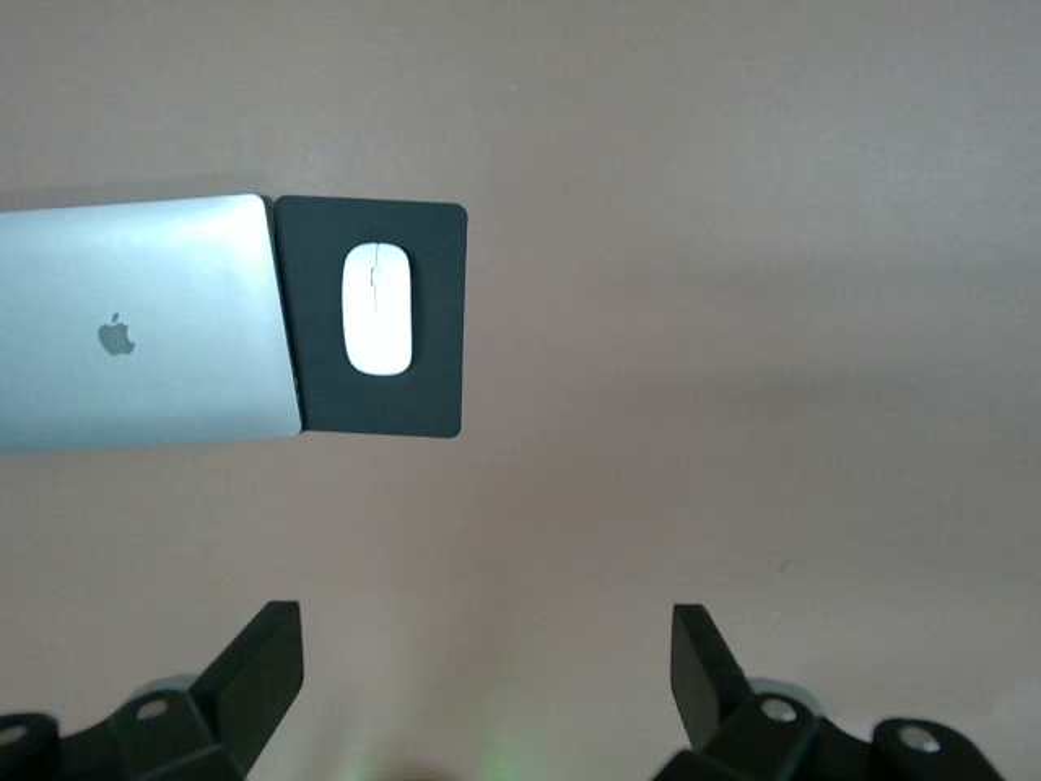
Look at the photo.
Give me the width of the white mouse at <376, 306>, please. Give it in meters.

Just about 0.059 m.

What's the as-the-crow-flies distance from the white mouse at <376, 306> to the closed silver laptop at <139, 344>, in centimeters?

21.7 cm or so.

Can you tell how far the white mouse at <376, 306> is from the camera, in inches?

I'd say 21.3 in.

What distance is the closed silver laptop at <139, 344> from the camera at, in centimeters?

55.5 cm.

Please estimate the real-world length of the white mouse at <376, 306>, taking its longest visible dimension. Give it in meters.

I'd guess 0.114 m.

